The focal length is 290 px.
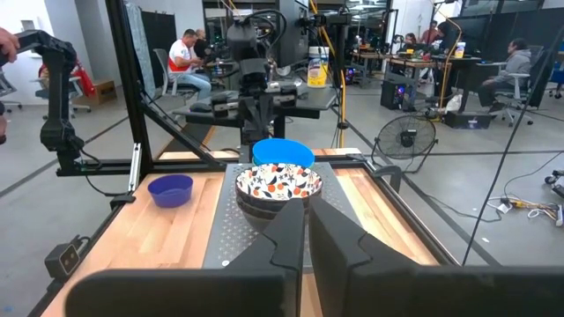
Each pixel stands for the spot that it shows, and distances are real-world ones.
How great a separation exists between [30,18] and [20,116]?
5.130 feet

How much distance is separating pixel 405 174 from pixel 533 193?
1060 millimetres

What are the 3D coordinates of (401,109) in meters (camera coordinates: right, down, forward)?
(2.115, -0.883, 4.920)

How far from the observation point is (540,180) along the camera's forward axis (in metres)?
2.731

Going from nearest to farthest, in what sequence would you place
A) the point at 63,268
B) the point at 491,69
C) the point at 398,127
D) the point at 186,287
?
the point at 186,287
the point at 63,268
the point at 398,127
the point at 491,69

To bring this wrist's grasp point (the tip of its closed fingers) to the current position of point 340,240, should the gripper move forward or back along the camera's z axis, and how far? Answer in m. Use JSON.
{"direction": "back", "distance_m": 0.039}

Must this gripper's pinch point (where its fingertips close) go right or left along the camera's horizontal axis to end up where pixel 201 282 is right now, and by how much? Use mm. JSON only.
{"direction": "left", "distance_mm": 20}

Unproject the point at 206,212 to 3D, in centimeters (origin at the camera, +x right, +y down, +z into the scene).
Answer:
(-18.7, 13.4, 73.5)

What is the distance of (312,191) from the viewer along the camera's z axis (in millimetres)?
402

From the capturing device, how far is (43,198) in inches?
92.46

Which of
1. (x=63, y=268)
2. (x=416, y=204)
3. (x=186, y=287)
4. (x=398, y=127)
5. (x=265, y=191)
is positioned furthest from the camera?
(x=398, y=127)

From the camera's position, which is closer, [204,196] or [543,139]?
[204,196]

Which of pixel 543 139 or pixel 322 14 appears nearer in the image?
pixel 322 14

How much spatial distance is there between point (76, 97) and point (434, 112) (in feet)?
18.956

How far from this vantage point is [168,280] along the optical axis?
0.113 feet

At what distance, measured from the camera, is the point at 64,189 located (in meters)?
2.486

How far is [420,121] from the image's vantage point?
2811 mm

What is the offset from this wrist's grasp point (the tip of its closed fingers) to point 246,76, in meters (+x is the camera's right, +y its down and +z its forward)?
(-0.076, -0.188, 0.461)

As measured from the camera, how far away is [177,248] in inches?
24.00

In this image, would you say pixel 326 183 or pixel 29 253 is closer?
pixel 326 183

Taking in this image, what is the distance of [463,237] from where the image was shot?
1.955 metres

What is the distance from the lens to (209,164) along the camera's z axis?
946 mm

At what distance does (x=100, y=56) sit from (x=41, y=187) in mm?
3709

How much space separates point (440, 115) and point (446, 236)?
9.835 feet

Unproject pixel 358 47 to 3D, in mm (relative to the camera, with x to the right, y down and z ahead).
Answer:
(1616, -2303, 5810)

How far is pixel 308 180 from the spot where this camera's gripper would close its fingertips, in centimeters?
31.6

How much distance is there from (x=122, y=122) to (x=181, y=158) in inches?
145.59
